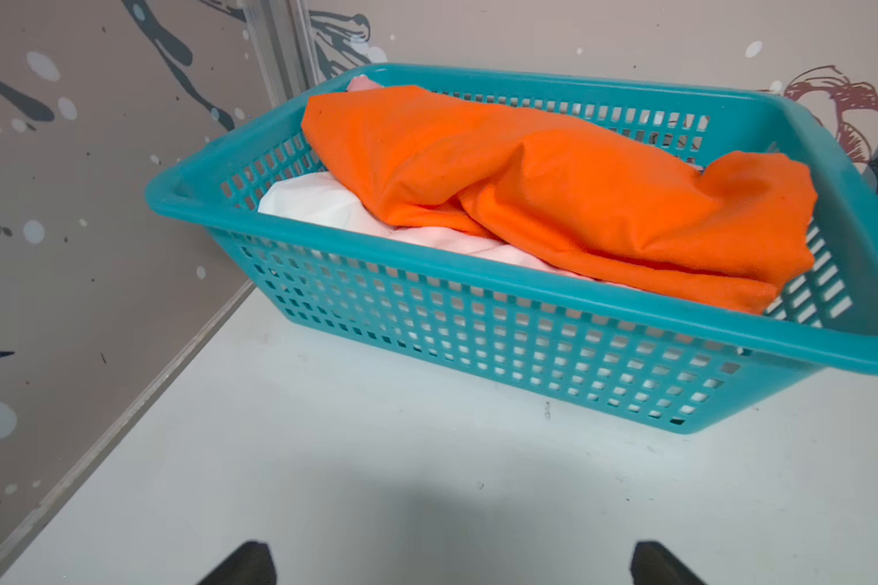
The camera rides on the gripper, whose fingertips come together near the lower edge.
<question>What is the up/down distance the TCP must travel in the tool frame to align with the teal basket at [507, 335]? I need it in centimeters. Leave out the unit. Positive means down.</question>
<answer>-0.2</answer>
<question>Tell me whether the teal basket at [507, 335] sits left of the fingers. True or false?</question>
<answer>false</answer>
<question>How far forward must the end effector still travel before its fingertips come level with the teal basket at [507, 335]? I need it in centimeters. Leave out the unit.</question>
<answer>11.2</answer>
